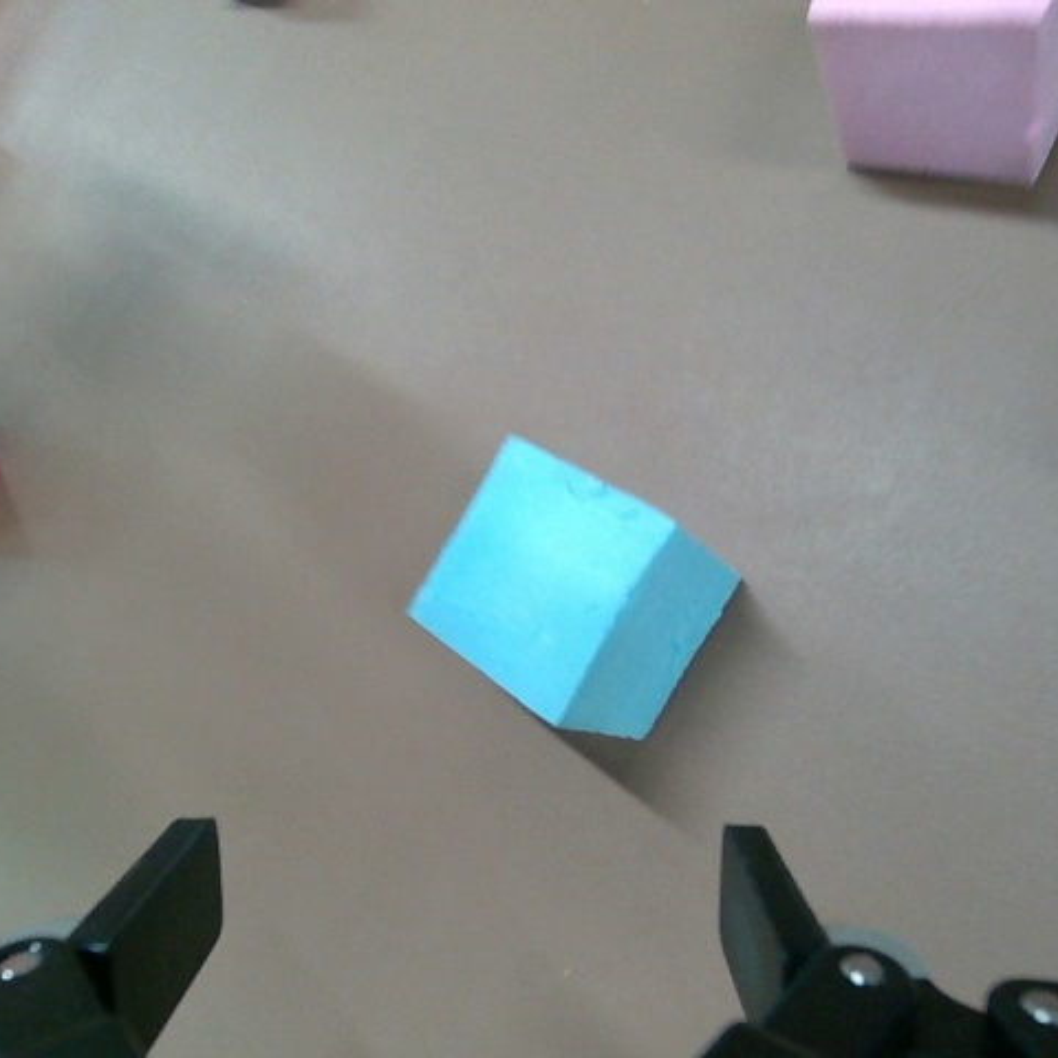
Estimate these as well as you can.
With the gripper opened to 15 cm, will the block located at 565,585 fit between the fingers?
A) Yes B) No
A
